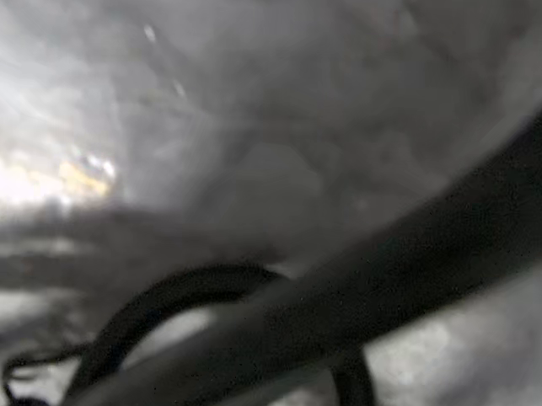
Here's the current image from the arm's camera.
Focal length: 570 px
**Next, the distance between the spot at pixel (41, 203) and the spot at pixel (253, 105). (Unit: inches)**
Close to 1.2 in.

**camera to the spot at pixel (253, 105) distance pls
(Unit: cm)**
Depth: 6.6 cm.

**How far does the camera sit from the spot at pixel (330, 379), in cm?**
That's 9.3 cm.

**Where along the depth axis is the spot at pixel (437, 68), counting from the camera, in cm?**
Roughly 6.3 cm from the viewpoint.

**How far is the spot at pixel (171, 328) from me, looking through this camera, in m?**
Depth: 0.082 m.

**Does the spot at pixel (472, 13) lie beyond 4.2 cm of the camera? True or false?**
true

